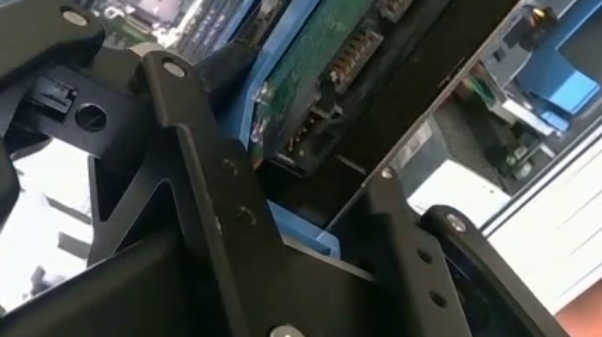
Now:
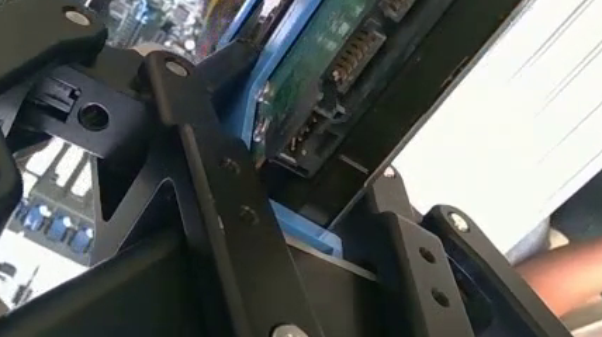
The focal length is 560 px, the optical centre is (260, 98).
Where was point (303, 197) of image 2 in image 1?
moved
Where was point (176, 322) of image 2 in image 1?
on the gripper
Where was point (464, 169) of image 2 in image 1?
[564, 212]
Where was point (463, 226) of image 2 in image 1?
on the gripper
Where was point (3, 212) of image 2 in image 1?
on the gripper
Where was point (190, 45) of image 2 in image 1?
hidden
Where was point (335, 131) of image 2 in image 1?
moved
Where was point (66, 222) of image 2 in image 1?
hidden
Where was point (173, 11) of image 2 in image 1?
hidden
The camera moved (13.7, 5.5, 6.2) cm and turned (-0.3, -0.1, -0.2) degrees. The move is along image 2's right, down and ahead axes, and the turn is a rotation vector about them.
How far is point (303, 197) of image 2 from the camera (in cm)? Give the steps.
Same point in image 1: it moved, so can't triangulate
Estimated depth ≈ 11.8 cm
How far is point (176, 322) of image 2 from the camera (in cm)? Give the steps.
Same point in image 1: it moves with the camera, so can't triangulate
Estimated depth ≈ 7.0 cm
